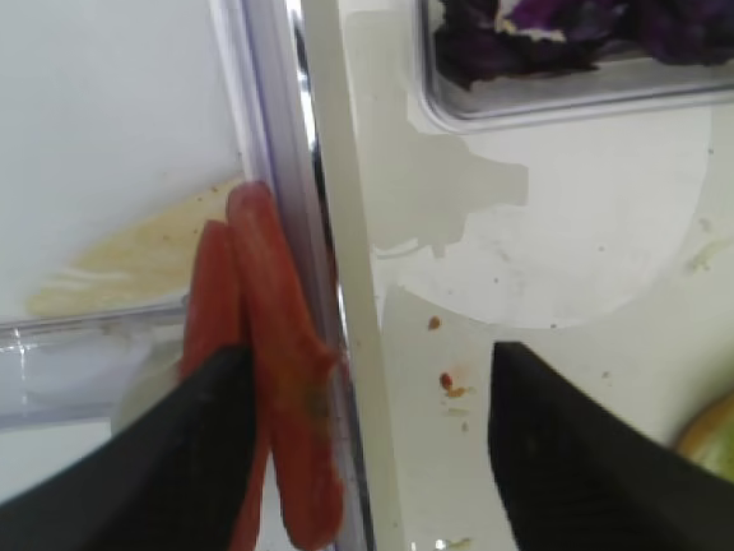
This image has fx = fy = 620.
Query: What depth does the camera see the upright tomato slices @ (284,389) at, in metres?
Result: About 0.142 m from the camera.
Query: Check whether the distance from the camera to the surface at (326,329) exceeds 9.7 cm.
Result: Yep.
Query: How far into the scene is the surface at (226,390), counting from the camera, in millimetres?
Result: Estimated at 100 mm.
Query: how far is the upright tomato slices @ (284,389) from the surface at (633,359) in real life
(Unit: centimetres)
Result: They're about 11.3 cm apart.
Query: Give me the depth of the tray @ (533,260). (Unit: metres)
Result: 0.183 m.
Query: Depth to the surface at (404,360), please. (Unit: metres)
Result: Depth: 0.193 m.
